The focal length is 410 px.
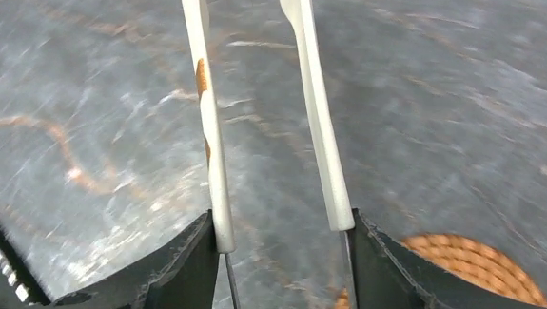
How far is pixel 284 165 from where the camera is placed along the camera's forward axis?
0.203m

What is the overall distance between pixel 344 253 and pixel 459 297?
11.9 cm

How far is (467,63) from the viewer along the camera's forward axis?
209mm

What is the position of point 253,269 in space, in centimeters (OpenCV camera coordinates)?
(-0.9, 5.5, 19.3)

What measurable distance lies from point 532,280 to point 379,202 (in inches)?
3.12

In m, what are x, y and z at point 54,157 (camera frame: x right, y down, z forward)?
(-0.111, 0.002, 0.212)

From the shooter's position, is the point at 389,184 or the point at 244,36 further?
the point at 244,36

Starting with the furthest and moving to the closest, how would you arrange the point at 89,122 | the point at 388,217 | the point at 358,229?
the point at 89,122, the point at 388,217, the point at 358,229

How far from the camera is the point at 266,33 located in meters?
0.220

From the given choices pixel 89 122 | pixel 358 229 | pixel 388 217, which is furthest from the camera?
pixel 89 122

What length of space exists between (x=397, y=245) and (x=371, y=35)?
14.0 cm

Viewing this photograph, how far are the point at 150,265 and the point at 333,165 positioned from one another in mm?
82

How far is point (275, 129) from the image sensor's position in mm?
208

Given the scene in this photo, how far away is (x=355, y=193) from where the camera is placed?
0.198m

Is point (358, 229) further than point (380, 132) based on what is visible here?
No

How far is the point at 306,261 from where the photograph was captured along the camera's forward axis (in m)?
0.192

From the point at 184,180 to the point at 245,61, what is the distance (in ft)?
0.227

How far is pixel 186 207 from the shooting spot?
7.95 inches

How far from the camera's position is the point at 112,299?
73 mm

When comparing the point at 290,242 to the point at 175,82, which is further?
the point at 175,82

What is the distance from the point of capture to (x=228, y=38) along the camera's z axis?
22.1cm

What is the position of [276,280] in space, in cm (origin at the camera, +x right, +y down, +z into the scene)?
(0.2, 6.0, 19.1)

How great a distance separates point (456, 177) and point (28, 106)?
221 millimetres
